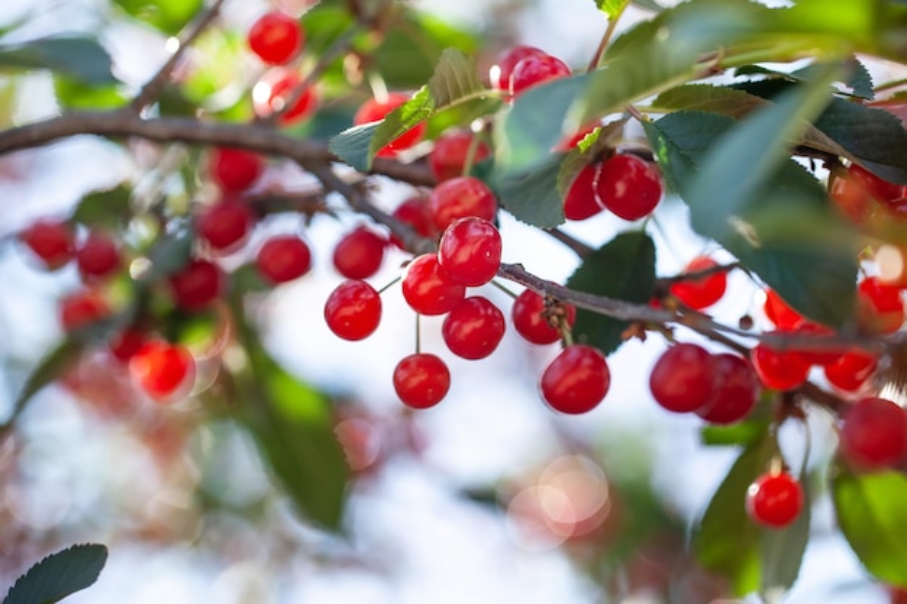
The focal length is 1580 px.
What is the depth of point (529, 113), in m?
0.296
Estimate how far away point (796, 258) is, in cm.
34.0
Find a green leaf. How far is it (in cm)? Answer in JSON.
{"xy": [615, 283], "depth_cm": 40.2}
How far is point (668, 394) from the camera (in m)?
0.384
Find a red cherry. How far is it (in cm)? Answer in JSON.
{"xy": [380, 113], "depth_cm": 46.4}
